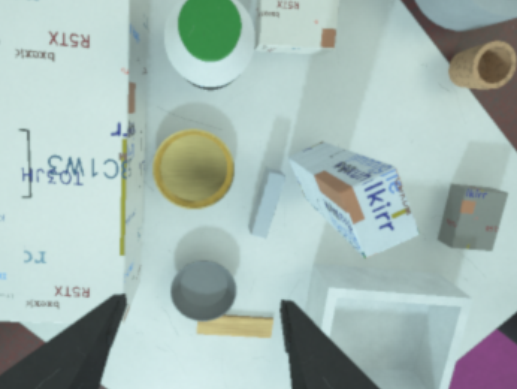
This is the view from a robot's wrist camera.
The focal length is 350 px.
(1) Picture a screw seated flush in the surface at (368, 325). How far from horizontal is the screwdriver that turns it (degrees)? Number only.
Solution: 90
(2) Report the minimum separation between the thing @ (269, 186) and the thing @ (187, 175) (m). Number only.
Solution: 0.024
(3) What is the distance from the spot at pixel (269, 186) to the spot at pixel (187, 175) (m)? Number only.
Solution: 0.069
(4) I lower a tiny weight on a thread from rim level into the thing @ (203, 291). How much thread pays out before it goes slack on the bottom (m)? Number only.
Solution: 0.011
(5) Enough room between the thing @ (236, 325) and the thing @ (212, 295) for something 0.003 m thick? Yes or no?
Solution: Yes
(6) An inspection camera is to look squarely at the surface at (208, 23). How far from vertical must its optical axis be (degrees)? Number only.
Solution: 0
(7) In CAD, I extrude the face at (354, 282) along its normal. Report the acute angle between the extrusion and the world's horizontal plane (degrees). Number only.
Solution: 1
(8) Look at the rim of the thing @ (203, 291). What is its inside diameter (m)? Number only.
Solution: 0.055
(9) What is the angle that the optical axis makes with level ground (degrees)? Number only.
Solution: 73
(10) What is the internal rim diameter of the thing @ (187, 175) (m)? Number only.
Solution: 0.063
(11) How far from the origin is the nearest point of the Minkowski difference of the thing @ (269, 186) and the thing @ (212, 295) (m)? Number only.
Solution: 0.038
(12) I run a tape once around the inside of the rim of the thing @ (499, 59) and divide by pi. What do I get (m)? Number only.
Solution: 0.027
